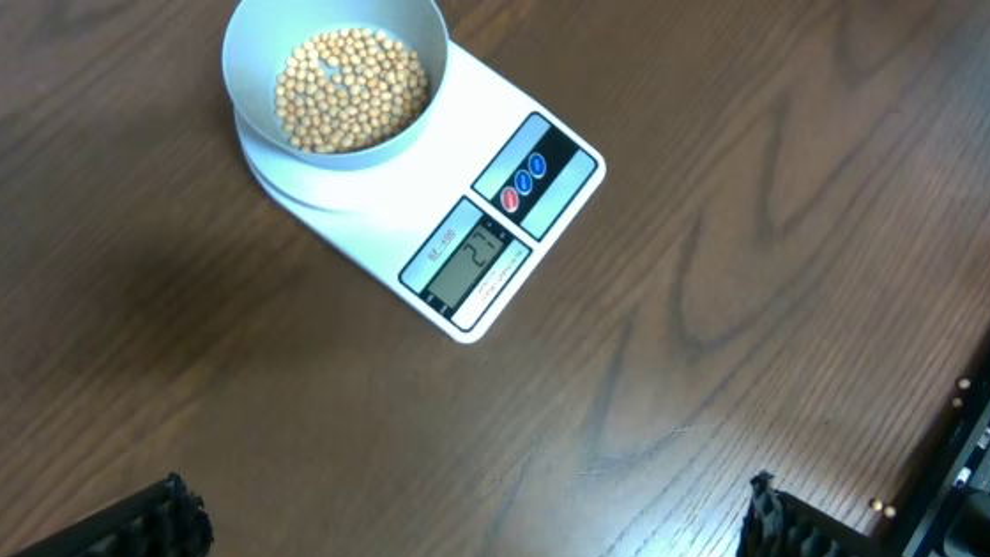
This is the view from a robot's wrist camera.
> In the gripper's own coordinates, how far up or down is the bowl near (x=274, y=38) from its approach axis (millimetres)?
72 up
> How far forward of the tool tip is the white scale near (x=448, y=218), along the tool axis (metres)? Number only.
0.274
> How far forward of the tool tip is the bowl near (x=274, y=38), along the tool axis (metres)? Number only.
0.297
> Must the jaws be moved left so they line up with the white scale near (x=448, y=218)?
yes
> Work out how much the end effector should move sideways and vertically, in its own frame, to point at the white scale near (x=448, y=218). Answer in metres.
0.018 to the left, 0.029 down
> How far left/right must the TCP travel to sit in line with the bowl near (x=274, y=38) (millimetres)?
118 to the left
